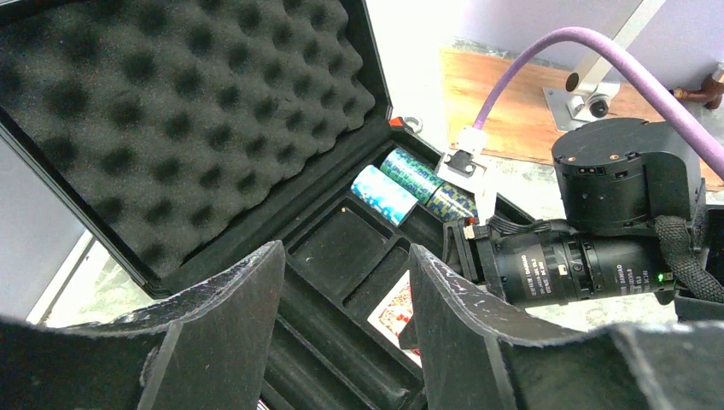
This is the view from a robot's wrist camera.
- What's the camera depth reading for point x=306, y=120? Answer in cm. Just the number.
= 38
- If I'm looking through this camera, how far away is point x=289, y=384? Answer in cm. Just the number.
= 31
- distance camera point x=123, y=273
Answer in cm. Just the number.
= 36
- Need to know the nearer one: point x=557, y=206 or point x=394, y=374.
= point x=394, y=374
